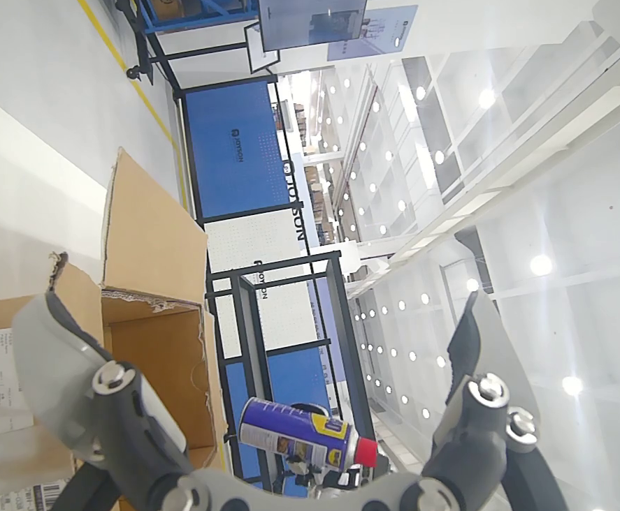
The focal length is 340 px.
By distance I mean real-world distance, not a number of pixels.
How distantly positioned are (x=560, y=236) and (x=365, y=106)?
3098 mm

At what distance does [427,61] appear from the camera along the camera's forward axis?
4.464 metres

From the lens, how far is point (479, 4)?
3.486m

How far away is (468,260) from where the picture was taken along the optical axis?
5212 millimetres

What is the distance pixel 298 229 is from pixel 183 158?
1435 millimetres

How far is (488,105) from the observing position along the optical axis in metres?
4.471

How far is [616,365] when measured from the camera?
387.4 cm

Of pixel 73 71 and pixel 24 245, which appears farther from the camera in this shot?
pixel 73 71

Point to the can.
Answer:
(306, 434)

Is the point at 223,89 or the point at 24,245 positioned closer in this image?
the point at 24,245

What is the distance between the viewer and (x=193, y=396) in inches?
20.43

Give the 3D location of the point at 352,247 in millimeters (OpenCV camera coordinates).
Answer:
(636, -116, 5038)

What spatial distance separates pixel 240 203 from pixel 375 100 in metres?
2.808

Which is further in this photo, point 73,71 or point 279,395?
point 279,395

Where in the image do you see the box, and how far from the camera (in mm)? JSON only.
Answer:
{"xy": [155, 269], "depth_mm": 364}

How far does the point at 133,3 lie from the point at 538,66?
4.642m

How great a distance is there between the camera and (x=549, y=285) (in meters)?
4.206

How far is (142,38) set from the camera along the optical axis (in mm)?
2651

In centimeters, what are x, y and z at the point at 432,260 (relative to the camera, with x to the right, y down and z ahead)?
(202.9, 7.6, 555.5)
